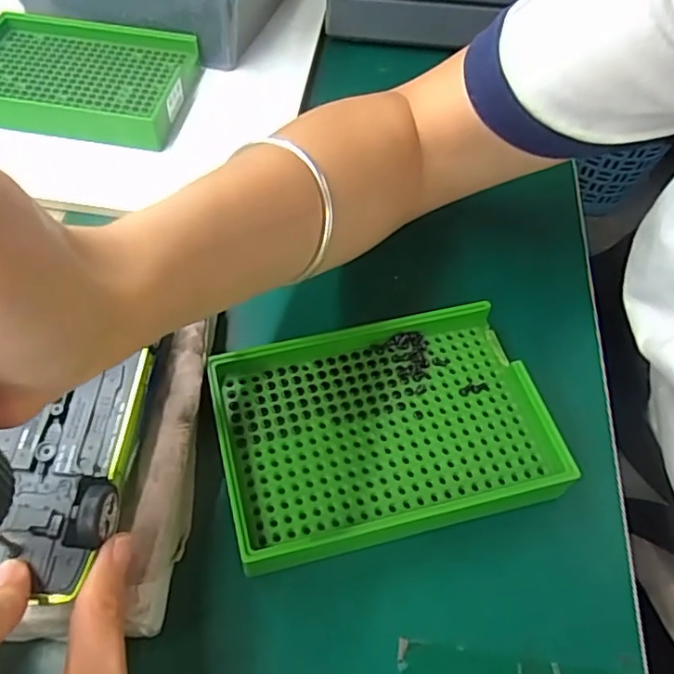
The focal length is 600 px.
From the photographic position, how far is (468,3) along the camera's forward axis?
417mm

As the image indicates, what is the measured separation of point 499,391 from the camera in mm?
278

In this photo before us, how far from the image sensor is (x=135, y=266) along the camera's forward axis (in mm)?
143

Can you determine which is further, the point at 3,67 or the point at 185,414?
the point at 3,67

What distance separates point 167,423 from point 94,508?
1.78 inches

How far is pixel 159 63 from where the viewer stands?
386 millimetres

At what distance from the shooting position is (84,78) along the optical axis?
37.3 centimetres

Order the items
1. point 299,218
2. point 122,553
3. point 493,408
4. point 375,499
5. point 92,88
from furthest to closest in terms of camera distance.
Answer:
point 92,88 > point 493,408 > point 375,499 > point 299,218 > point 122,553

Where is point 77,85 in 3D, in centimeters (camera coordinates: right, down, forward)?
(-16.5, -16.0, 36.9)

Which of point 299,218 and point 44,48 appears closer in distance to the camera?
point 299,218

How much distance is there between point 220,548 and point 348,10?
372 mm

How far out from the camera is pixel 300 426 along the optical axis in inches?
10.32

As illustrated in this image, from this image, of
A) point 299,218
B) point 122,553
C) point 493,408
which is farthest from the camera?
point 493,408

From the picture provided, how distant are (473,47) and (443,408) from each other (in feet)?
0.510

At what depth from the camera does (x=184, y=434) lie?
0.770 feet

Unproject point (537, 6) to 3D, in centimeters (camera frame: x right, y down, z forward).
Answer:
(8.0, -13.3, 24.3)

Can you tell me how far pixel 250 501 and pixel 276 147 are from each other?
0.462 feet

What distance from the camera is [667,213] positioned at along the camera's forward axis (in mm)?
255

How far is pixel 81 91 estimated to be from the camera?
36.5cm

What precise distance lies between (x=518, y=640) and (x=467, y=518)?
0.047 meters

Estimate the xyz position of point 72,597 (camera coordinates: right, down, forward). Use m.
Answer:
(-0.083, 0.081, 0.185)

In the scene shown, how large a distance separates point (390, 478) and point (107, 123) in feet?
0.858
